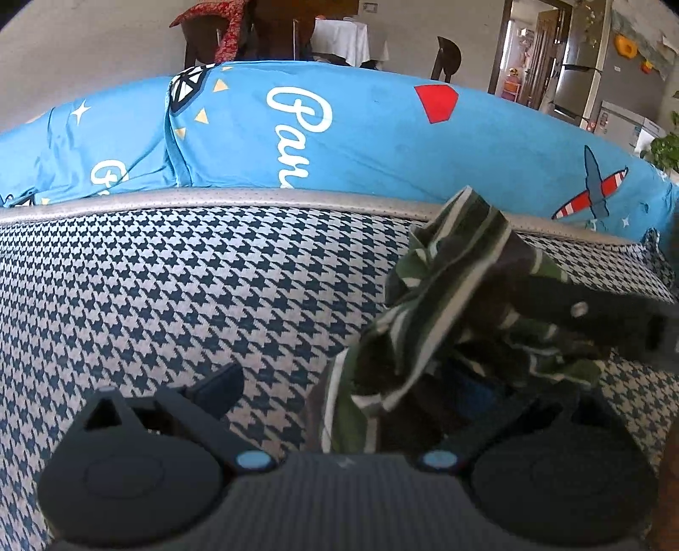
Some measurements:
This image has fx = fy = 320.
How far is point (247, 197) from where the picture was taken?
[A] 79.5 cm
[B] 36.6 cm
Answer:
[B] 36.6 cm
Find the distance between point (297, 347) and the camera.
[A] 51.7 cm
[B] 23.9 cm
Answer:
[B] 23.9 cm
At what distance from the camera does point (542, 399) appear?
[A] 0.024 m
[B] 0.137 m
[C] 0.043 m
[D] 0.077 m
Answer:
[D] 0.077 m
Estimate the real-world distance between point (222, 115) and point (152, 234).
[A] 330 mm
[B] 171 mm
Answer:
[B] 171 mm
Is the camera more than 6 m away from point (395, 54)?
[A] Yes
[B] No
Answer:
[B] No
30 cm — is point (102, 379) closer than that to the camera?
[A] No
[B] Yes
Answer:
[B] Yes
